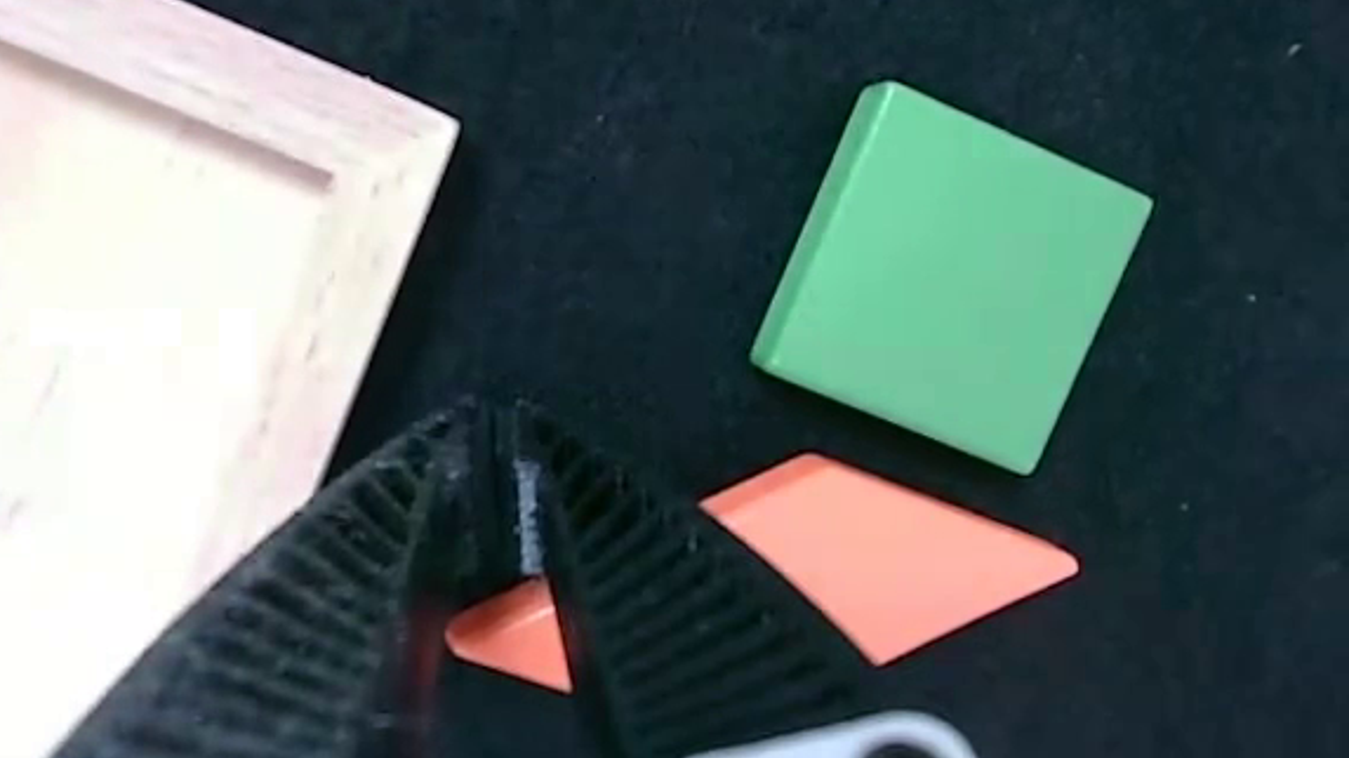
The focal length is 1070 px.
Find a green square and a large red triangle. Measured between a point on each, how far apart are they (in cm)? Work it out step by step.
Green square: pixel (959, 260), depth ~ 12.3 cm
Large red triangle: pixel (895, 566), depth ~ 12.7 cm
Gap in the image plane ~ 3.7 cm
Depth gap = 12.7 - 12.3 = 0.4 cm
Distance = sqrt(gap in the image plane**2 + depth gap**2) = sqrt(3.7**2 + 0.4**2) = 3.7 cm
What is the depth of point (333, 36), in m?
0.12
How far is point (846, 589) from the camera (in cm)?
12.6
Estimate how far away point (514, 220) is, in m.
0.13
